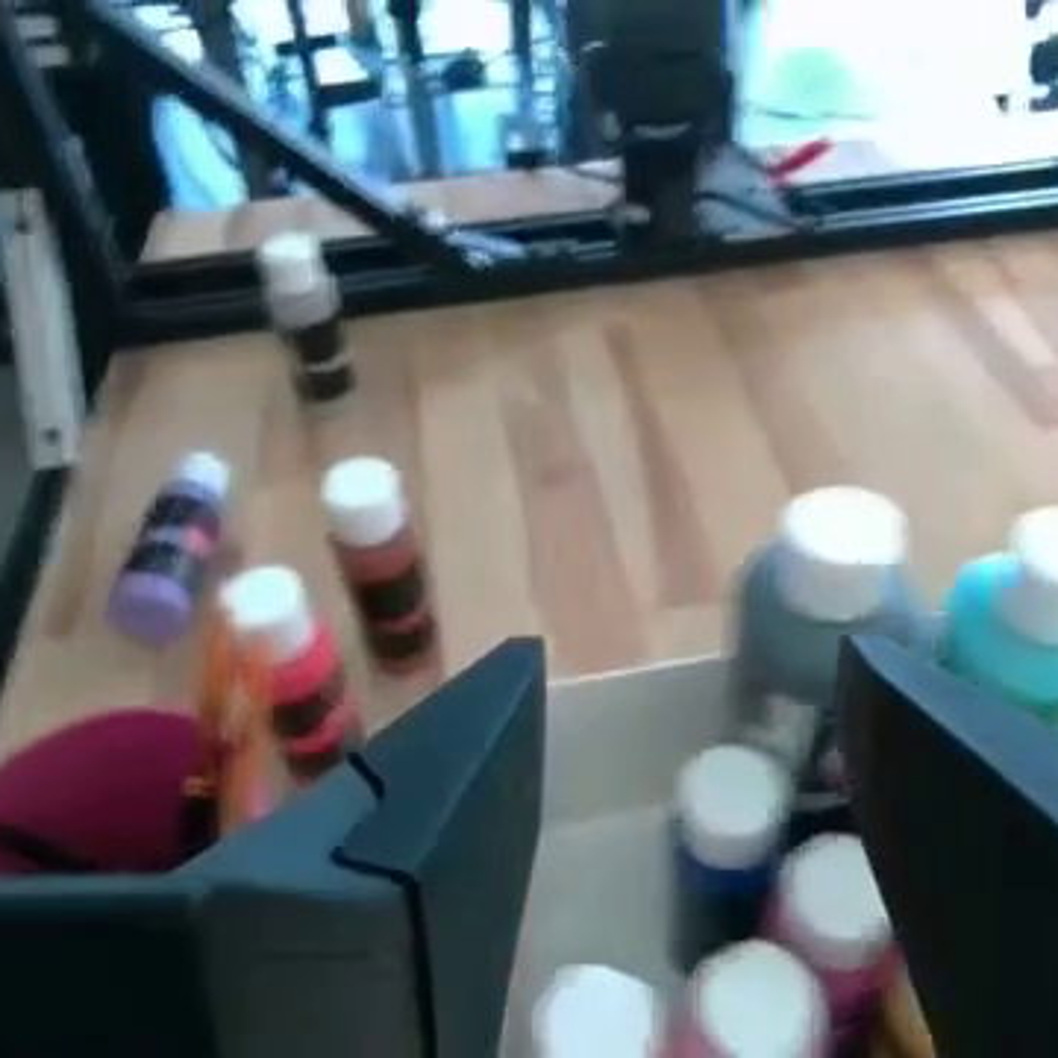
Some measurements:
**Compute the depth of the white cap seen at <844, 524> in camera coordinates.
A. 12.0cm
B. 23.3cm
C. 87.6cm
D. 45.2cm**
B.

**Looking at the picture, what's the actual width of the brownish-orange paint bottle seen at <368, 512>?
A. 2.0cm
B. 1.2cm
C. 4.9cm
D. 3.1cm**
D.

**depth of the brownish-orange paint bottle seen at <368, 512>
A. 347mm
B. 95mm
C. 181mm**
A.

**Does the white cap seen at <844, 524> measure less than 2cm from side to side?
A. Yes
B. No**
B.

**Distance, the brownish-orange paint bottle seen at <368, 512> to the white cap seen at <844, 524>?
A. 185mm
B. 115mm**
A.

